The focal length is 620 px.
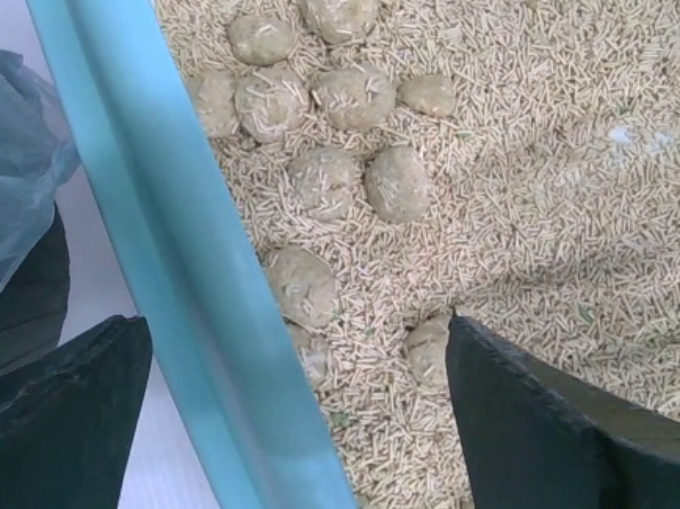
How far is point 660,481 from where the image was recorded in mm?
64

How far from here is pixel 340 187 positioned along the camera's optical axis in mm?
261

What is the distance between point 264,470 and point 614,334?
7.67 inches

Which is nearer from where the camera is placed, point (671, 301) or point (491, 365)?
point (491, 365)

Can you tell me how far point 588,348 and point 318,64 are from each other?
0.179 metres

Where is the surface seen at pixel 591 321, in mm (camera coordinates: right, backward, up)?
(116, -292, -31)

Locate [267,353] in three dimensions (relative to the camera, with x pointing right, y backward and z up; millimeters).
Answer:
(-17, -142, -23)

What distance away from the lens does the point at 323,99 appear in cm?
26.9

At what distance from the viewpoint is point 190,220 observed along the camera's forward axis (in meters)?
0.138

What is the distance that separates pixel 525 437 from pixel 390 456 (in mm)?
176

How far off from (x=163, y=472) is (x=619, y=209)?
25.2 cm

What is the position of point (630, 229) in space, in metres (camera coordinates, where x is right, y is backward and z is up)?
(0.138, -0.302, 0.012)

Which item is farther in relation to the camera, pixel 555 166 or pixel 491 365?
pixel 555 166

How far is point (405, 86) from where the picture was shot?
272 mm

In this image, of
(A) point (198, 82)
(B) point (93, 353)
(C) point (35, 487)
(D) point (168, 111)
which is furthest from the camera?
(A) point (198, 82)

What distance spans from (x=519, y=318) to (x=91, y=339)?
0.704ft

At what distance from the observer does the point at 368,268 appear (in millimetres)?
274

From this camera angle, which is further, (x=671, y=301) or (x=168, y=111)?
(x=671, y=301)

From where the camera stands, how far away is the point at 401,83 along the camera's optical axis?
0.900ft

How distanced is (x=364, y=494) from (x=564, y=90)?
20.4 centimetres

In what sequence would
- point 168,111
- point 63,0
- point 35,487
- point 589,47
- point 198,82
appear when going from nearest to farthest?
1. point 35,487
2. point 168,111
3. point 63,0
4. point 198,82
5. point 589,47

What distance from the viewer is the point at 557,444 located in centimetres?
8.8

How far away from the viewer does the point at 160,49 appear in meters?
0.139
